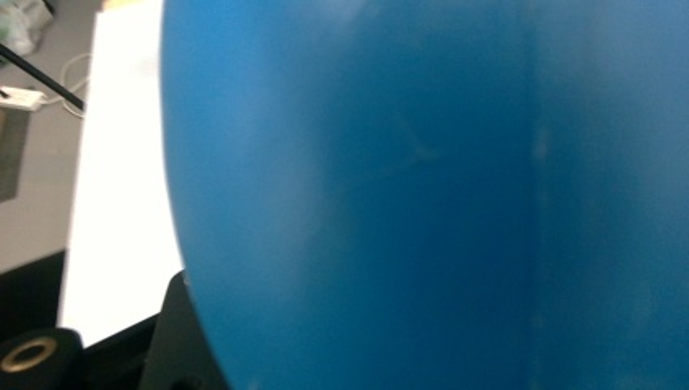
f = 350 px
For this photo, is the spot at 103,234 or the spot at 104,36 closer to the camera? The spot at 103,234
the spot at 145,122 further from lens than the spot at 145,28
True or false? False
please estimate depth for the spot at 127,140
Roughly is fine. 363 millimeters
